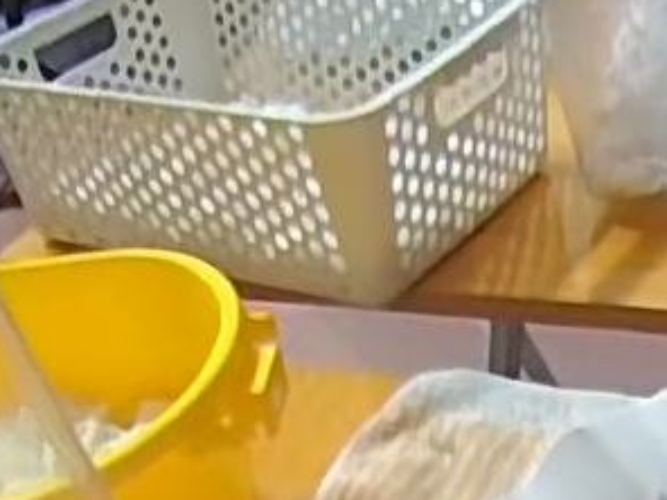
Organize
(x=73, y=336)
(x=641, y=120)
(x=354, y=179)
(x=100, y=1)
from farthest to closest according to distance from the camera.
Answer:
(x=100, y=1), (x=641, y=120), (x=354, y=179), (x=73, y=336)

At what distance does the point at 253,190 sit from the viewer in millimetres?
681

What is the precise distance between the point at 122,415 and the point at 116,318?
0.137 feet

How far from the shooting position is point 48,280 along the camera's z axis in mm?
549

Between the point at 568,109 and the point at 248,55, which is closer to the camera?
the point at 568,109

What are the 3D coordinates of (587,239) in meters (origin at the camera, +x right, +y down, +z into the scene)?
(0.132, -0.005, 0.719)

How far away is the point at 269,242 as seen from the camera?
27.71 inches

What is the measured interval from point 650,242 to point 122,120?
0.899 ft

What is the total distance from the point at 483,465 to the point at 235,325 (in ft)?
0.394

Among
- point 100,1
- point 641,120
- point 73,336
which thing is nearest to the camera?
point 73,336

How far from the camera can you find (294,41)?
87.4 cm

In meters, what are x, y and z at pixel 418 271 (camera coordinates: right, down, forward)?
(0.043, 0.011, 0.703)

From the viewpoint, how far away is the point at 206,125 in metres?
0.667

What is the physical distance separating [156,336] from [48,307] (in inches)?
1.76

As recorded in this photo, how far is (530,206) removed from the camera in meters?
0.770

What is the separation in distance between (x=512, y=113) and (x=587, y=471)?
10.68 inches

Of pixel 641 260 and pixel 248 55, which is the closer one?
pixel 641 260

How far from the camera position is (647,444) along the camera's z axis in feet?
1.692

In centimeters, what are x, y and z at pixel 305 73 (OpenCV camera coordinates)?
(-1.8, -11.2, 88.1)

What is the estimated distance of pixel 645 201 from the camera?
0.707m

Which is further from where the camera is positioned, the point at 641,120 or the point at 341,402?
the point at 641,120

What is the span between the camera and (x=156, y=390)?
562 millimetres

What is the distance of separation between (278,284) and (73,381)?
17.8 centimetres
